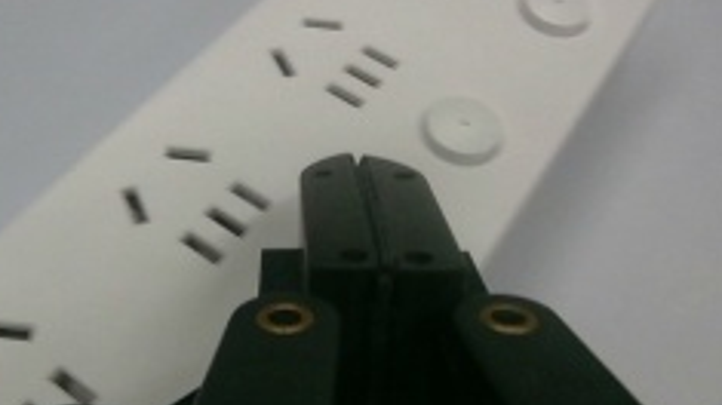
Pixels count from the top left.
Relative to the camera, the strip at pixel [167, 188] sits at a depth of 12 centimeters.
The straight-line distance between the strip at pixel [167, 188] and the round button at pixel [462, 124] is 6 centimeters.
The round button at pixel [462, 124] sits 12 centimeters from the camera.
